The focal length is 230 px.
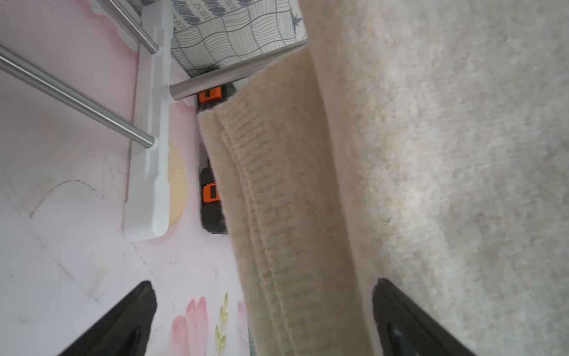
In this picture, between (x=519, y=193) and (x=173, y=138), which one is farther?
(x=173, y=138)

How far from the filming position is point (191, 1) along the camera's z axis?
1.308 feet

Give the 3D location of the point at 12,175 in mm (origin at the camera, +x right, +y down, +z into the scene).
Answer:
(-229, -2, 173)

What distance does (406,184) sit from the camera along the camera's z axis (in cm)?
11.0

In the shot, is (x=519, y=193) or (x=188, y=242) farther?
(x=188, y=242)

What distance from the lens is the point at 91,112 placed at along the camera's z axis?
217 mm

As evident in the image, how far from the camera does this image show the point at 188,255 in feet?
1.307

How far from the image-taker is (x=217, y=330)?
451 millimetres

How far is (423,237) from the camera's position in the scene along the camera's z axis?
111 mm

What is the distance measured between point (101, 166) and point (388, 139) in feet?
0.997

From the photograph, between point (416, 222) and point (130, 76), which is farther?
point (130, 76)

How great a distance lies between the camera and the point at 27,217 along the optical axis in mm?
180

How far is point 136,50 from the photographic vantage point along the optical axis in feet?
1.139

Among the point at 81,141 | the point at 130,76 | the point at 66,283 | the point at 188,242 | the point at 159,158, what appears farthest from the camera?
the point at 188,242

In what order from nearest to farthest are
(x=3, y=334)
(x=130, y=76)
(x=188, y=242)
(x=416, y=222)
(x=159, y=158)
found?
(x=416, y=222) → (x=3, y=334) → (x=159, y=158) → (x=130, y=76) → (x=188, y=242)

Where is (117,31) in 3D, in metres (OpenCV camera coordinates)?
(-0.252, -0.207, 0.312)

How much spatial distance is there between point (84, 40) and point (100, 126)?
10.3 cm

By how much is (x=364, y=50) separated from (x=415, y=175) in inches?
2.28

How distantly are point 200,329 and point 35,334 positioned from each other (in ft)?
0.865

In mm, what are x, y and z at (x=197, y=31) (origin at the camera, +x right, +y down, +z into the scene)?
(-186, -292, 457)

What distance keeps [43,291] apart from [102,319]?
0.627ft

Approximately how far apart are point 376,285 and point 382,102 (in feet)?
0.241

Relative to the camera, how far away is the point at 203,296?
422 millimetres
